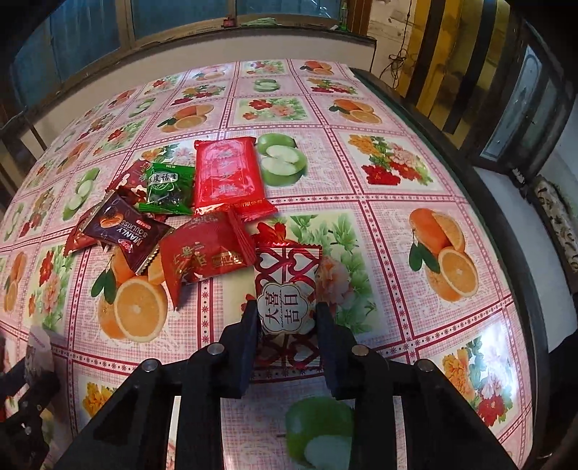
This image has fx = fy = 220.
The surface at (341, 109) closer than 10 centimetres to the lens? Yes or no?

No.

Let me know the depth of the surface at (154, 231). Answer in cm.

14.3 centimetres.

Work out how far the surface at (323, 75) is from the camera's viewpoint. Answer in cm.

37.0 centimetres.

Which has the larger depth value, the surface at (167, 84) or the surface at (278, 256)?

The surface at (167, 84).

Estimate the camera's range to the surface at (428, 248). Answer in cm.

15.2 centimetres.

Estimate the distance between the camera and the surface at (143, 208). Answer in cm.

13.5 centimetres.

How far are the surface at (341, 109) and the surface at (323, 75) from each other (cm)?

20.2 centimetres.

